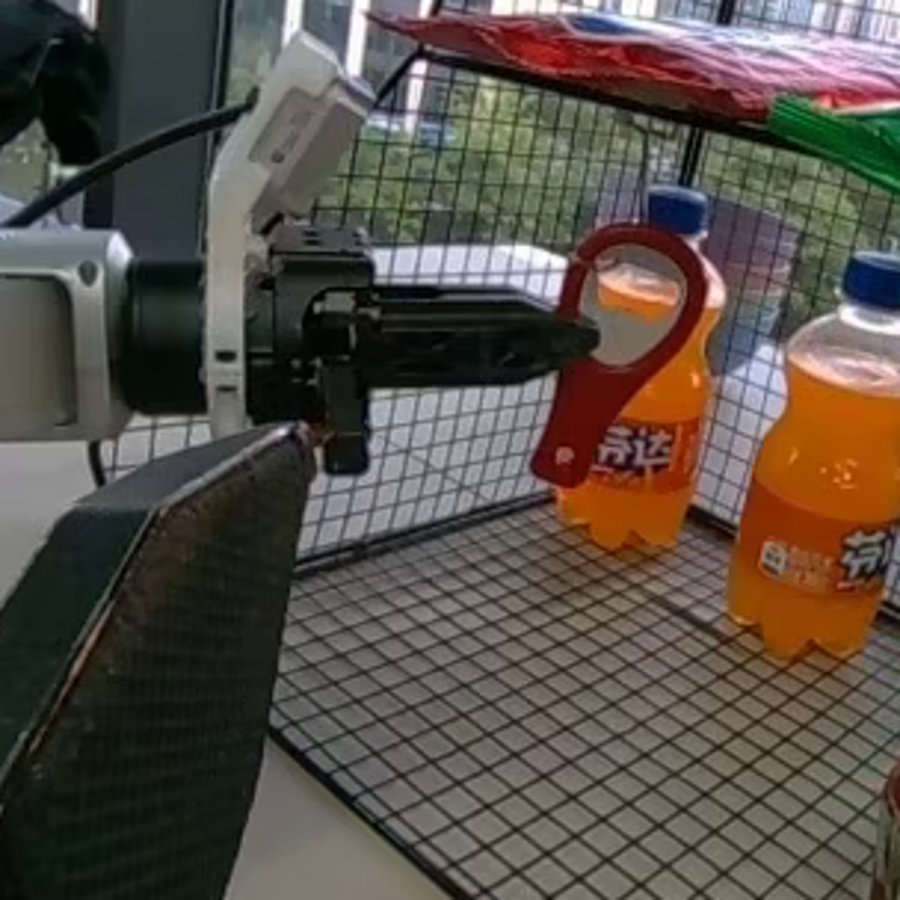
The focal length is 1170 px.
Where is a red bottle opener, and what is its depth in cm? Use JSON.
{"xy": [599, 383], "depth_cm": 36.8}
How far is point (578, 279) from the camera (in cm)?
35.8
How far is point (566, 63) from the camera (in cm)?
31.4
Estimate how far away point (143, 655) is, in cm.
7.0
